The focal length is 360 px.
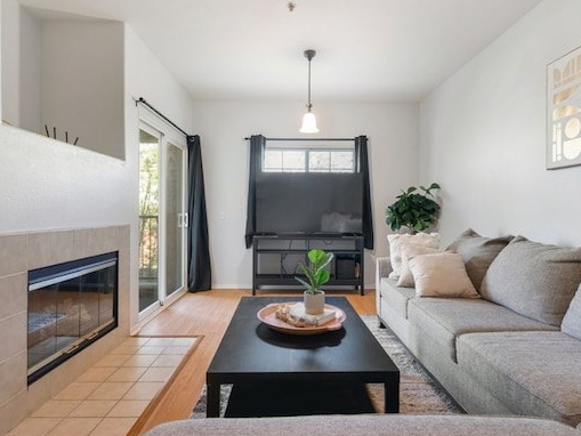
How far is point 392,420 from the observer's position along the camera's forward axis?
0.87 m

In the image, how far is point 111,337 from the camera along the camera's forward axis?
2753 millimetres

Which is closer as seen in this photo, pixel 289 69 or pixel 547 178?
pixel 547 178

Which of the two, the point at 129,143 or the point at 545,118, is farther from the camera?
the point at 129,143

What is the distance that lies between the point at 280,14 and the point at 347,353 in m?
2.49

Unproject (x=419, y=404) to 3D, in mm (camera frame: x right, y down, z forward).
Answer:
(716, 1036, 1942)

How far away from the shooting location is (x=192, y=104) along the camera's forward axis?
4.90 meters

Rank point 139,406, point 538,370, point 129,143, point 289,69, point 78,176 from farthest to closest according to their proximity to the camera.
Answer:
point 289,69
point 129,143
point 78,176
point 139,406
point 538,370

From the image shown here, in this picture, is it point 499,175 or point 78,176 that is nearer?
point 78,176

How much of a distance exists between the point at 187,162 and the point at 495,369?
13.8 feet

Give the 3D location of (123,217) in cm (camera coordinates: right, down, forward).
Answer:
(-138, 0, 296)

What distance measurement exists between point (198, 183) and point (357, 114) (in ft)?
7.83

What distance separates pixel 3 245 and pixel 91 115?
1.59 m

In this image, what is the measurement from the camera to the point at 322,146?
4.98m

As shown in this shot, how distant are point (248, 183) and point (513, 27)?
10.9 feet

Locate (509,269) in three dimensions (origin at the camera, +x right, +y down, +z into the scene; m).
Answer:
(1.39, 0.33, 2.22)

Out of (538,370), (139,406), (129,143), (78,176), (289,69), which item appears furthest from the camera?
(289,69)

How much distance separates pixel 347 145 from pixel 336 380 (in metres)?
3.95

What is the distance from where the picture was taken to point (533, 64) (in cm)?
265

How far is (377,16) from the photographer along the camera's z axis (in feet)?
9.09

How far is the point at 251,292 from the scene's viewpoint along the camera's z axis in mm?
4743

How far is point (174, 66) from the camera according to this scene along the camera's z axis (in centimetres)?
383

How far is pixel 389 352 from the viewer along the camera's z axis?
8.77ft
